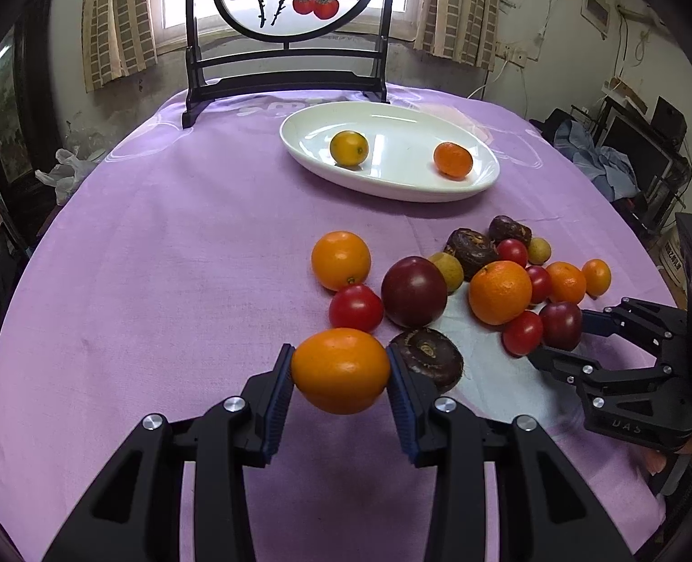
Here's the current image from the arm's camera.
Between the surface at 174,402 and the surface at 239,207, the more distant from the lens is the surface at 239,207.
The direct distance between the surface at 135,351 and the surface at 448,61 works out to 51.4 in.
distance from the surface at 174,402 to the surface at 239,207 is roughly 6.5 in
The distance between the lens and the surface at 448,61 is 32.7 in.
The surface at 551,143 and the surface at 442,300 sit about 49.7 in from each other.
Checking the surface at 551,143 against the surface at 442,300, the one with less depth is the surface at 442,300.
